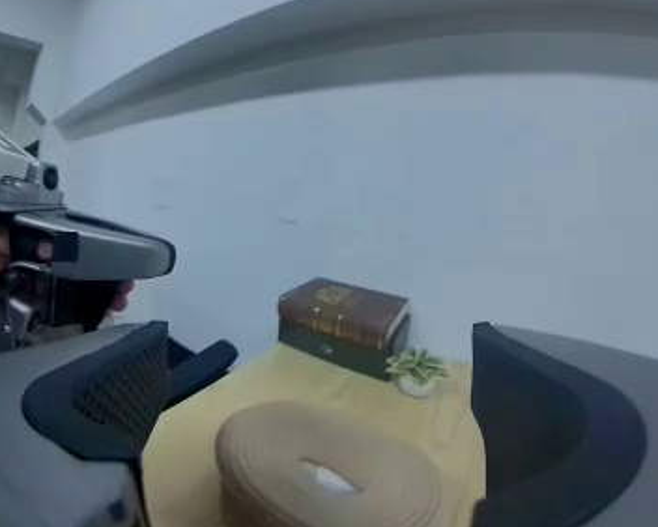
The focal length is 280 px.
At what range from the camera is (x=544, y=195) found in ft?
1.467

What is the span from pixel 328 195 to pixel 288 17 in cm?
43.5

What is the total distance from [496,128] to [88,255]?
0.619 meters

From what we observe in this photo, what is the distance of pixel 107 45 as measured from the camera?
814 millimetres

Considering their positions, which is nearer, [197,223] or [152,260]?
[152,260]

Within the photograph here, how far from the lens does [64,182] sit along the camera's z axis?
1618 millimetres

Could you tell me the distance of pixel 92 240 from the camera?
14.4cm

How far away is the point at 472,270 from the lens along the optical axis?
0.541 meters

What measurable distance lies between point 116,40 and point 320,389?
1448 mm

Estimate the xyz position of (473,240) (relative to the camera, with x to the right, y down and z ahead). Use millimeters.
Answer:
(283, -36, 526)

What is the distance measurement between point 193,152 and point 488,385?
0.990m

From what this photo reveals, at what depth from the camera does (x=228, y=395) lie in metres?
0.447

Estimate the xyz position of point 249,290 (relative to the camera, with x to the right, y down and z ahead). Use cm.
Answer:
(-22.8, 8.3, 82.2)

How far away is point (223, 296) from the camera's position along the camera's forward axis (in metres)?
0.879

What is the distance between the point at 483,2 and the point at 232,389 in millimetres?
864

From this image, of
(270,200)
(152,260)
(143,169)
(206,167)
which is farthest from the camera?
(143,169)

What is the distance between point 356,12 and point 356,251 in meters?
0.543

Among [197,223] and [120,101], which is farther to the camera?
[120,101]

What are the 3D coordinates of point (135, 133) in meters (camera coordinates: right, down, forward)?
(-0.863, -0.527, 1.005)

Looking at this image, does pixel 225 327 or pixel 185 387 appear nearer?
pixel 185 387

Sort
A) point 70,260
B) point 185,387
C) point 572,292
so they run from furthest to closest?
point 185,387 > point 572,292 > point 70,260

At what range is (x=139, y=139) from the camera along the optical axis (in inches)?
39.06

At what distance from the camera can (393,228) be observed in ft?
1.954
